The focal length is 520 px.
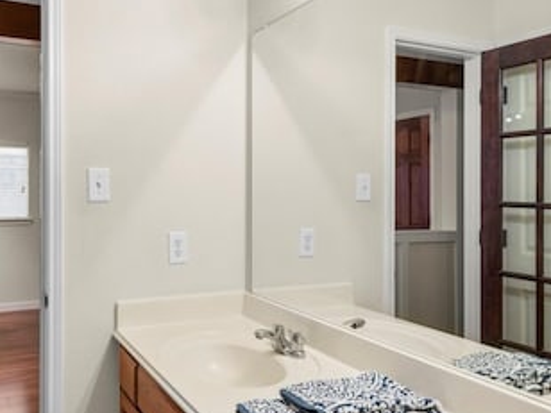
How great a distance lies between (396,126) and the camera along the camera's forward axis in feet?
5.12

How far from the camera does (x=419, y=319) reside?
150cm

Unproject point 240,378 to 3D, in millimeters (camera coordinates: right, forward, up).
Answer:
(-126, 1742, -566)

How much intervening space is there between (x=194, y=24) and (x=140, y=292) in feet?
3.48

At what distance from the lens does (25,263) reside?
548 centimetres

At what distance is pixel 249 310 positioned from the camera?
208cm

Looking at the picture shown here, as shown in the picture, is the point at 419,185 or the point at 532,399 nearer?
the point at 532,399

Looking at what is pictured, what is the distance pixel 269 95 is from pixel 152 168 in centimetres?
54

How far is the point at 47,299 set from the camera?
175cm

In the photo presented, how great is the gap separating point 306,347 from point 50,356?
0.89m

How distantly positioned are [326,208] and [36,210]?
4749 millimetres

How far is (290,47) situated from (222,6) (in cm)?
36

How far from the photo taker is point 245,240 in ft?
6.96

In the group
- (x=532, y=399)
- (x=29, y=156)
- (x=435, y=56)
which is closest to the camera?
(x=532, y=399)

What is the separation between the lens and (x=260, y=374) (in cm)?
171

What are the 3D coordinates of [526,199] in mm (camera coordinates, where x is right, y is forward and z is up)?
(527, 1201, 19)

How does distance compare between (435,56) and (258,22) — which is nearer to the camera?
(435,56)

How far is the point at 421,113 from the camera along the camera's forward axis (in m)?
1.48

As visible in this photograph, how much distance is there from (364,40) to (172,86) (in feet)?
2.40

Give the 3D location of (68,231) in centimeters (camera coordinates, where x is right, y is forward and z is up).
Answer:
(-74, 175, -9)

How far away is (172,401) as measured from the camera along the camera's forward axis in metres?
1.38

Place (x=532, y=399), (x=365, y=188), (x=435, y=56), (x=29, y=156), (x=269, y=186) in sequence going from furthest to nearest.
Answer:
(x=29, y=156), (x=269, y=186), (x=365, y=188), (x=435, y=56), (x=532, y=399)
